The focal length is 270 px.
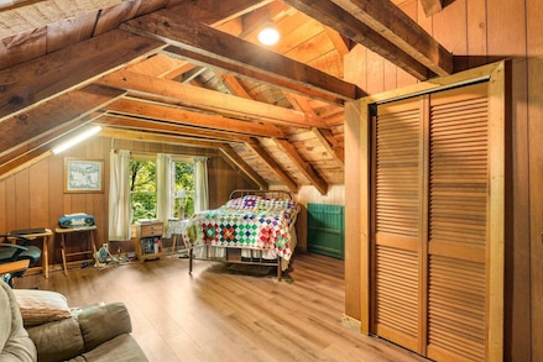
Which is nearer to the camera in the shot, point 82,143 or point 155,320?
point 155,320

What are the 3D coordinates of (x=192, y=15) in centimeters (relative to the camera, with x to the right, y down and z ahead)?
(-43, -87, 142)

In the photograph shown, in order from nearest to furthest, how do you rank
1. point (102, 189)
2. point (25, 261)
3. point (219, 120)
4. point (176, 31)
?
point (176, 31) → point (25, 261) → point (219, 120) → point (102, 189)

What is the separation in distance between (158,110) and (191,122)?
1.47 ft

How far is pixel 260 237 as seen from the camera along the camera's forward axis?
390 cm

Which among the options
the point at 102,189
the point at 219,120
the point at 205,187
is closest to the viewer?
the point at 219,120

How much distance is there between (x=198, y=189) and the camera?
561cm

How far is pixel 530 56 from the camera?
1739 millimetres

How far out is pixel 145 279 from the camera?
3.72m

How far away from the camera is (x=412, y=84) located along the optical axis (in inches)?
86.1

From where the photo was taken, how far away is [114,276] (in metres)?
3.80

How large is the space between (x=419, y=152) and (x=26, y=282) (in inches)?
194

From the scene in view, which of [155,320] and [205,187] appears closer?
[155,320]

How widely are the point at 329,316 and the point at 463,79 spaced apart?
2.29 metres

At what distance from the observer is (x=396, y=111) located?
2307 mm

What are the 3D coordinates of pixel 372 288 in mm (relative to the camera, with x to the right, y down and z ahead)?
(844, 931, 2428)

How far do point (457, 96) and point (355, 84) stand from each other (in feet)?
2.57

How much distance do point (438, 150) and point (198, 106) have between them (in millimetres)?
2088

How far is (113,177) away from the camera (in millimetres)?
4538

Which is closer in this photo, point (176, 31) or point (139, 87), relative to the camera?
point (176, 31)

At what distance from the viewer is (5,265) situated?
2.43 metres

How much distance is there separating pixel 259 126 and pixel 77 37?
3.07 metres

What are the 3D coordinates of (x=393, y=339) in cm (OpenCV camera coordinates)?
(97, 129, 230)
